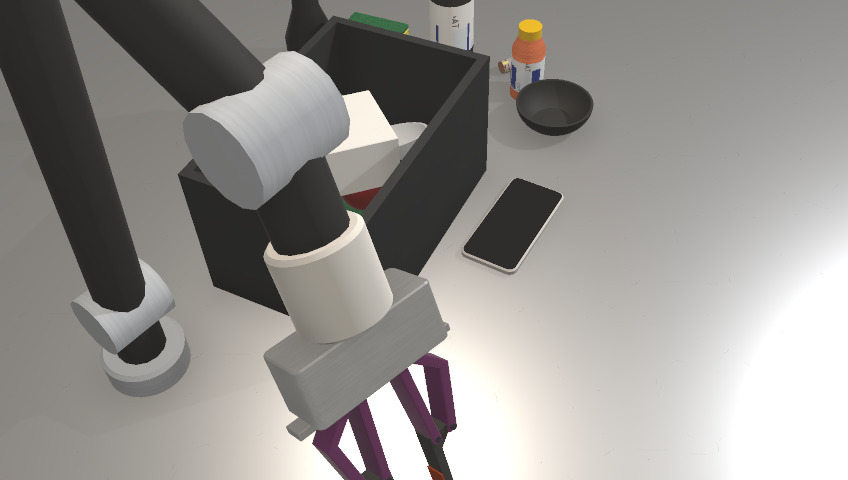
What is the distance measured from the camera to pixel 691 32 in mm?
1277

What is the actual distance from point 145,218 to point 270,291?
22.8cm

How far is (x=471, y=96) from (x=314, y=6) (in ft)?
0.737

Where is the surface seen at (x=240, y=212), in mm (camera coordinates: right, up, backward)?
(-177, 27, -845)

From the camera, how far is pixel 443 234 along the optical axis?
1.013 m

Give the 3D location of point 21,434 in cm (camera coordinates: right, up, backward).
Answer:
(-39.2, -19.0, -85.3)

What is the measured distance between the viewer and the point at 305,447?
32.83 inches

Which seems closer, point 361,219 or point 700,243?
point 361,219

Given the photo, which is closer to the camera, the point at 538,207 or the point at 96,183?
the point at 96,183

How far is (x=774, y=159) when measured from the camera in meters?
1.087

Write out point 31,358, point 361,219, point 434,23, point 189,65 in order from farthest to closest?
point 434,23, point 31,358, point 361,219, point 189,65

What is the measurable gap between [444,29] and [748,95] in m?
0.417

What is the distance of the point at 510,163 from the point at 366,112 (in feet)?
0.775

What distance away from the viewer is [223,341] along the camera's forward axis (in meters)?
0.922

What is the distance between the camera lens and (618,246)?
99.7cm

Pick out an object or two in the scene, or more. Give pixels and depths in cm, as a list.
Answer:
- bottle [527, 56]: 112.4 cm
- phone [512, 226]: 101.2 cm

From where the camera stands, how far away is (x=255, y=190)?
0.479 meters

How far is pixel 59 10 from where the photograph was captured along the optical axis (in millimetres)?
566
